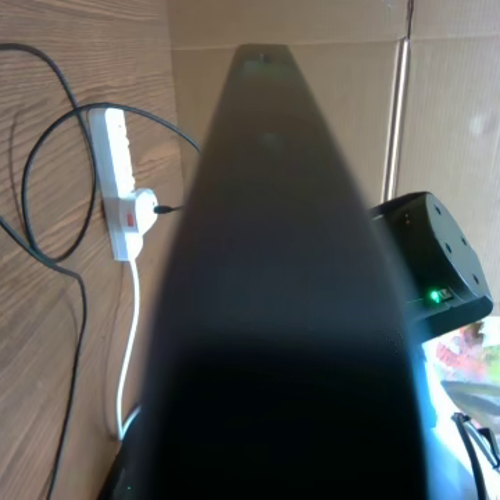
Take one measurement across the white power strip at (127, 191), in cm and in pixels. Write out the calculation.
Real span ≈ 19.3 cm
Opposite edges: (112, 109), (139, 252)
Span in the image = √((139 - 112)² + (252 - 109)²) = 146 px
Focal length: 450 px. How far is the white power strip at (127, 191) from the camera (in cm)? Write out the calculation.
Depth = focal length · real span / span in the image = 450 · 19.3 / 146 = 59.5 cm
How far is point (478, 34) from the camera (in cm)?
78.3
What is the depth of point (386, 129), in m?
0.869
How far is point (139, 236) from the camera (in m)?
0.624
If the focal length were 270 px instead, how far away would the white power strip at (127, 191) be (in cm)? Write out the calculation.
Depth = focal length · real span / span in the image = 270 · 19.3 / 146 = 35.7 cm
